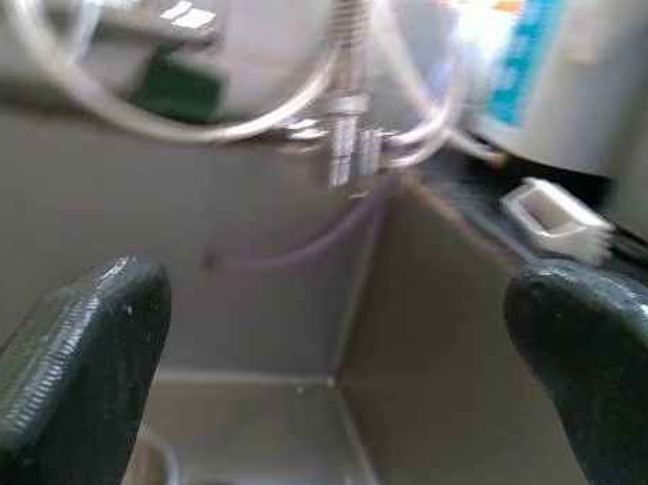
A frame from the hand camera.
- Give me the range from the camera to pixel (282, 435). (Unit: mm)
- about 450 mm
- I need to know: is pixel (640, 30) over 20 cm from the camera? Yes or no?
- yes
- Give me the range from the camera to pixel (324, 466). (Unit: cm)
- about 43.1 cm
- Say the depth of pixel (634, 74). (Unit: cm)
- about 37.0 cm
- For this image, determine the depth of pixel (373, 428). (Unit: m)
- about 0.433 m
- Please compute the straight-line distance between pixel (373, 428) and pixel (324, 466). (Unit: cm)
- about 4.8 cm
